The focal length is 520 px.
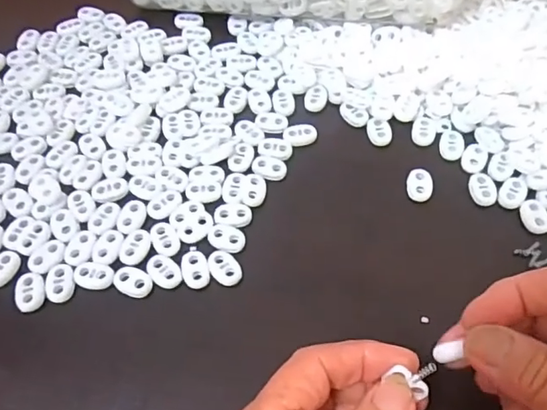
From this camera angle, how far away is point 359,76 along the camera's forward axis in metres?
0.36

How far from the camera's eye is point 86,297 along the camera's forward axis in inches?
11.40

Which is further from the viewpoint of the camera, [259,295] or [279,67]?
[279,67]

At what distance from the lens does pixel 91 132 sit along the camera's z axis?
1.137ft

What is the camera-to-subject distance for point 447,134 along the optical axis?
0.34 metres

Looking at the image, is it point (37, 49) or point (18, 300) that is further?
point (37, 49)

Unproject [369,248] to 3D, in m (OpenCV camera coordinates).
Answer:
(0.058, 0.027, 0.312)

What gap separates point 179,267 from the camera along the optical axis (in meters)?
0.29

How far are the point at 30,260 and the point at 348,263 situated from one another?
18.4cm

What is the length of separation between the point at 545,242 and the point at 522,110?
86 millimetres

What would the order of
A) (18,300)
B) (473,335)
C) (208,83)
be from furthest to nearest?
1. (208,83)
2. (18,300)
3. (473,335)

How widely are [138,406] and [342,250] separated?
141 millimetres

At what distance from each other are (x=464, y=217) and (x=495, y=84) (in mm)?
95

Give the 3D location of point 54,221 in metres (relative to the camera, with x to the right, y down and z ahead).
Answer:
(-0.131, 0.010, 0.311)

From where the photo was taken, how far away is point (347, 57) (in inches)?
14.31

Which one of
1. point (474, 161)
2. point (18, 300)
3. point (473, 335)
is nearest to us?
point (473, 335)

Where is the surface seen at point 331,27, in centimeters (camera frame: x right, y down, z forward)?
(4.4, -13.4, 38.7)

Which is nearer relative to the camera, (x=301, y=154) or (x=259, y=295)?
(x=259, y=295)

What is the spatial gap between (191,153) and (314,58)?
116 millimetres

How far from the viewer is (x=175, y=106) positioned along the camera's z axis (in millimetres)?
357

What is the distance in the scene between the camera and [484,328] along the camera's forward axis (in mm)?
207

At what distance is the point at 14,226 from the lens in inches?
12.14

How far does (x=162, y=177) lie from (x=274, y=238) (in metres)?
0.08
